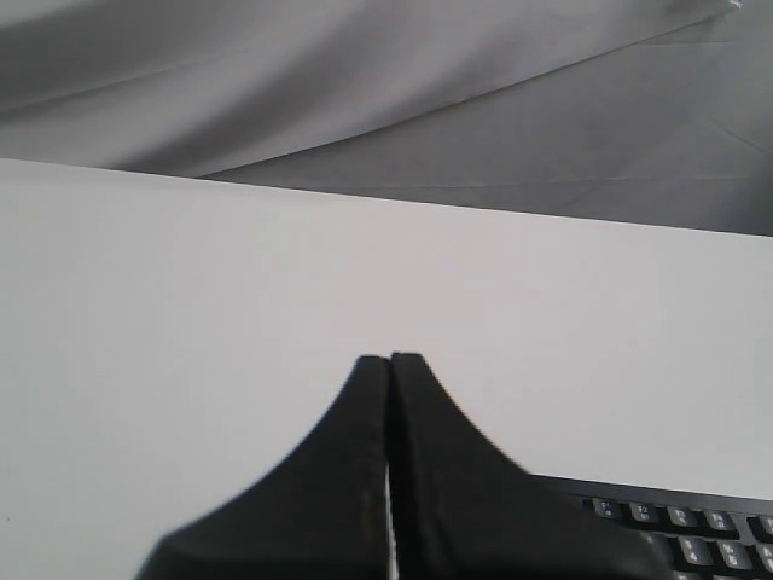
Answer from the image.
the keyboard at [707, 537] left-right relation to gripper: Right
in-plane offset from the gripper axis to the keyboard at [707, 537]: 15.3 centimetres to the right, 15.1 centimetres down
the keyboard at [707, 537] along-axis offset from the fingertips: 12.2 centimetres
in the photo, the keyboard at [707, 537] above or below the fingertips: Below
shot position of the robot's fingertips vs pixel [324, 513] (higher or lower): Higher
